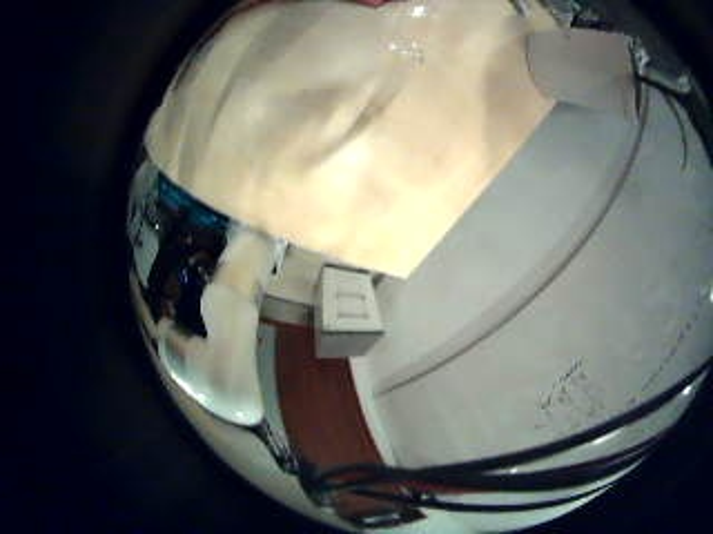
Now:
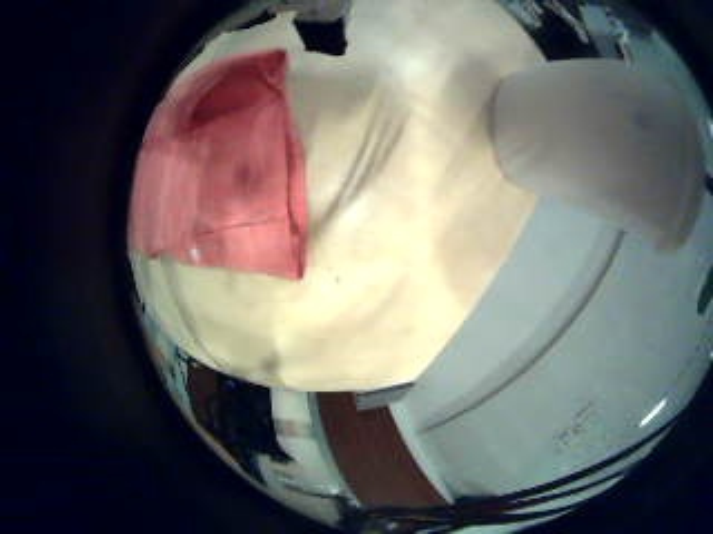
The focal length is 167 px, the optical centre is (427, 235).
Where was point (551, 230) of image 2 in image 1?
[550, 187]
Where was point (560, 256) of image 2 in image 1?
[555, 209]
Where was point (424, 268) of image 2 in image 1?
[474, 94]
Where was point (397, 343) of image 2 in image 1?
[421, 176]
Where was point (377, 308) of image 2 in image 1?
[430, 106]
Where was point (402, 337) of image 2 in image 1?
[429, 166]
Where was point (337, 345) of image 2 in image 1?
[371, 137]
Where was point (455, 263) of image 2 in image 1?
[492, 109]
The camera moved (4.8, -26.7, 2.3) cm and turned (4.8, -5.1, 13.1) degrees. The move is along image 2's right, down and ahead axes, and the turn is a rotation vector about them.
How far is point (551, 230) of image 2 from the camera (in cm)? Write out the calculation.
Match in image 1: (550, 187)
Lens distortion: too large to triangulate
Estimated depth: about 56.9 cm
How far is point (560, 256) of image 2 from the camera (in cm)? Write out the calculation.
Match in image 1: (555, 209)
Lens distortion: too large to triangulate
Estimated depth: about 52.9 cm
